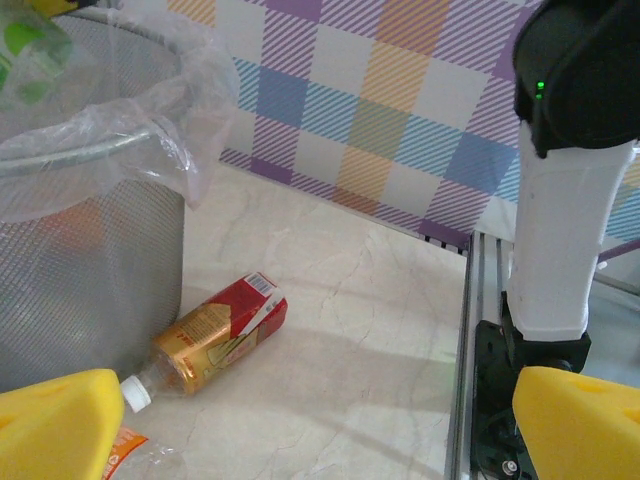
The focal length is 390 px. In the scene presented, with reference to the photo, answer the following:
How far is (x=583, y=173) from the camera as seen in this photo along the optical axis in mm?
253

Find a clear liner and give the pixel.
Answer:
(206, 120)

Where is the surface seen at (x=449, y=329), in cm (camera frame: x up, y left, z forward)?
(-11.8, -18.1, 52.5)

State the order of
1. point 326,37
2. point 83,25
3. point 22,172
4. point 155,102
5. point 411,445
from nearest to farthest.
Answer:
point 22,172, point 155,102, point 83,25, point 411,445, point 326,37

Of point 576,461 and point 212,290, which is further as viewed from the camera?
point 212,290

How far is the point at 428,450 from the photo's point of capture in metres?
0.40

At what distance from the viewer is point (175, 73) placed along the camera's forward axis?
0.29 metres

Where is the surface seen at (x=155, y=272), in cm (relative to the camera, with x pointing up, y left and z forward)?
(-2.8, 14.1, 34.9)

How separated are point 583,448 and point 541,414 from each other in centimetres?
1.2

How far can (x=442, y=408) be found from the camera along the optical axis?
438 millimetres

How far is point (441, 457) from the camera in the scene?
1.309ft

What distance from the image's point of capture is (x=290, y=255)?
1.873ft

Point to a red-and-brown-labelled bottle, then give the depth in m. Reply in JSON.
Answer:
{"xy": [218, 328], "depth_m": 0.387}

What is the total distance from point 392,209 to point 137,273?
1.684 feet

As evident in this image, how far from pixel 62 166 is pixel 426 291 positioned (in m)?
0.48

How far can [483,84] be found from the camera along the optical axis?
0.56m

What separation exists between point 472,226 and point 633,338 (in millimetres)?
283

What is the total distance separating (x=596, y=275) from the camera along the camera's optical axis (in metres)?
0.66

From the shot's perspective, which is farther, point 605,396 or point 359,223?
point 359,223
